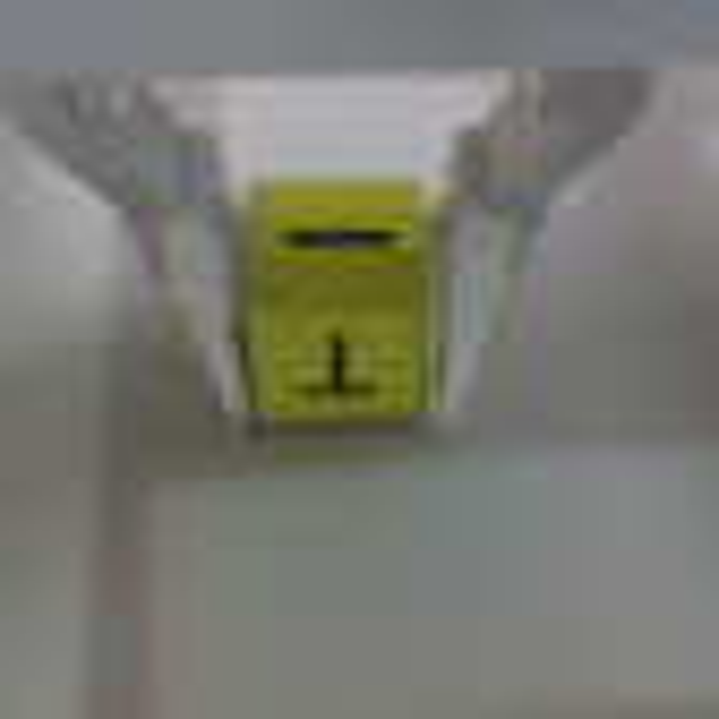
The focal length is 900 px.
What distance is there between the point at (654, 440) and the point at (243, 475) (millimetres)? Format: JSON
Answer: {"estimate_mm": 81}
Need depth of the point at (192, 569) from the camera. (Unit: millimetres) Format: JSON
Answer: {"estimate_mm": 155}
I want to know how far the point at (534, 372) is from the point at (29, 380). (Unit: millimetres) Format: JSON
Answer: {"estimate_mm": 101}
For this image, determine the depth of the point at (534, 372). (Unit: millimetres) Format: JSON
Answer: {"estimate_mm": 188}
Where along the depth axis is the point at (380, 560), counting from the camera (millimetres)? Format: JSON
Answer: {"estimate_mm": 159}
